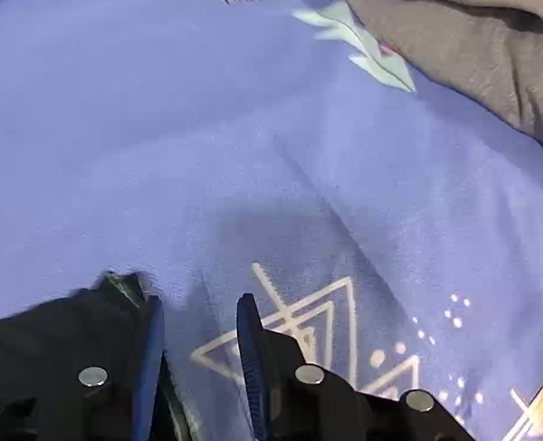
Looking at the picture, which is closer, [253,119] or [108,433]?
[108,433]

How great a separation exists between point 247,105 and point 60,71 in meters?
0.166

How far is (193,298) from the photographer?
0.573 feet

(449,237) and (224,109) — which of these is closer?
(449,237)

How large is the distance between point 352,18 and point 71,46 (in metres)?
0.304

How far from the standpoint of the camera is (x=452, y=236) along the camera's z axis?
8.57 inches

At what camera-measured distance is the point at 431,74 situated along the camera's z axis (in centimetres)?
32.8

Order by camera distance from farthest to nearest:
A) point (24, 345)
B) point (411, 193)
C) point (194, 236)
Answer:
1. point (411, 193)
2. point (194, 236)
3. point (24, 345)

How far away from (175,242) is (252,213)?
4.6 centimetres

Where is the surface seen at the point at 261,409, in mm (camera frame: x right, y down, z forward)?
(-1, 44, 77)

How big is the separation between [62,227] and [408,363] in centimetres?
20.3

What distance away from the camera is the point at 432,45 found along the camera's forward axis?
0.326 m

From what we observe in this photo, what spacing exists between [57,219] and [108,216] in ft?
0.107

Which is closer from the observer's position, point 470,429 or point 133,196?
point 470,429

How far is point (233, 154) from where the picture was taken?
23.0 centimetres

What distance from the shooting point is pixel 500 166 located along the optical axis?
0.268 meters

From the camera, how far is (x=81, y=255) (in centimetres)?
17.9

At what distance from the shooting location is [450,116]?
294mm

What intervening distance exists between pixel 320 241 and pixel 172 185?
0.092 metres

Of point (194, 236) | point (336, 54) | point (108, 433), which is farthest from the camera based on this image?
point (336, 54)

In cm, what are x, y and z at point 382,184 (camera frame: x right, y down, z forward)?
(7.4, -2.3, 23.3)

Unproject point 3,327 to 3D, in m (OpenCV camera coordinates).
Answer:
(-0.135, 0.057, 0.147)

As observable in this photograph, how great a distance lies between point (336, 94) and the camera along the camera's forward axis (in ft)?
0.921
